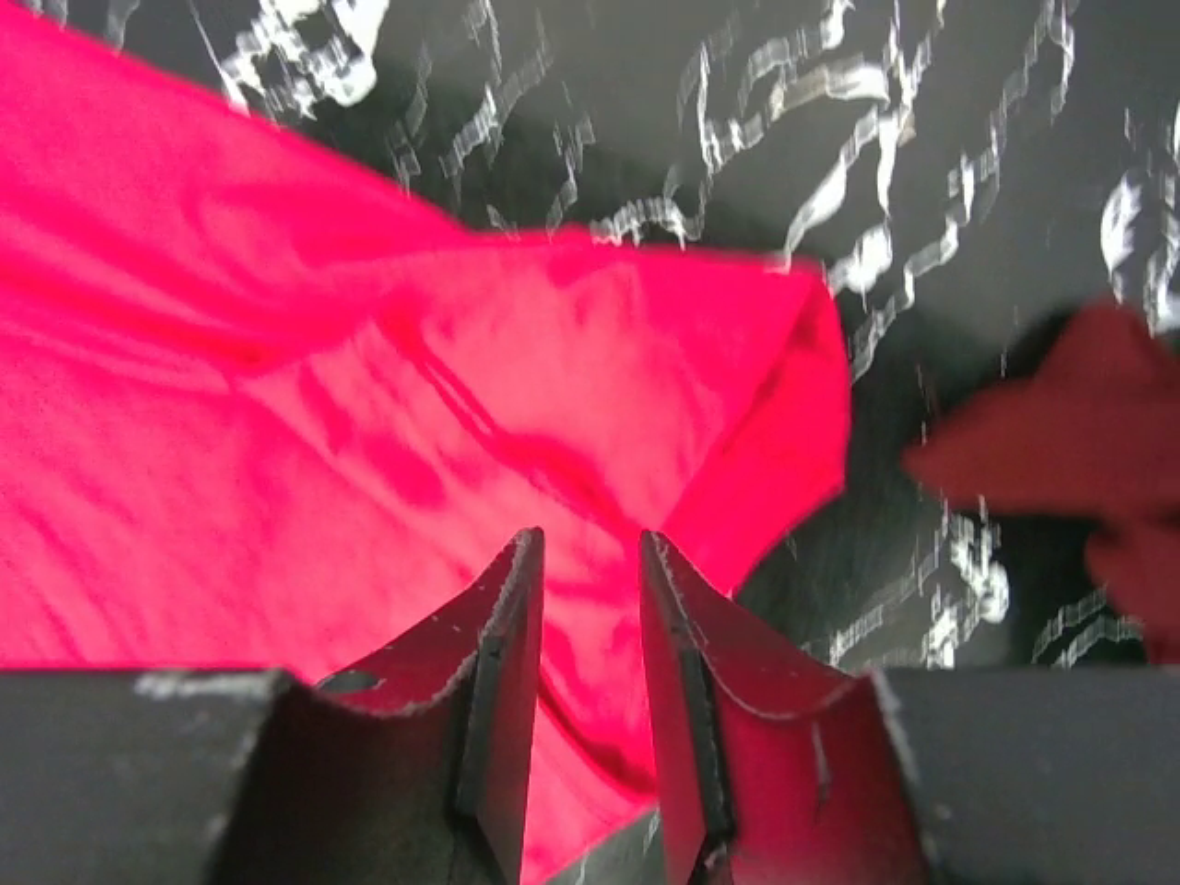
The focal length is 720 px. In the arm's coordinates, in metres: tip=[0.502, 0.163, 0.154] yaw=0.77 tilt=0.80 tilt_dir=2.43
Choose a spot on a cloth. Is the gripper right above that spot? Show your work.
Cloth: pixel (292, 397)
Spot straight below the gripper: (627, 478)
Offset right in the picture ~ -0.132 m
Offset up in the picture ~ 0.032 m
Picture right, in the arm's axes = (cos(yaw), sin(yaw)) = (cos(0.77), sin(0.77)) = (0.718, 0.696)
Picture up, in the arm's axes = (-sin(yaw), cos(yaw)) = (-0.696, 0.718)
Move = offset right * picture right + offset up * picture up = -0.132 * (0.718, 0.696) + 0.032 * (-0.696, 0.718) = (-0.117, -0.069) m
Target = tip + move = (0.502, 0.163) + (-0.117, -0.069) = (0.385, 0.094) m
Distance to move = sqrt((-0.117)**2 + (-0.069)**2) = 0.136 m
Lined up (within 0.02 m)? 0.136 >= 0.02, so no
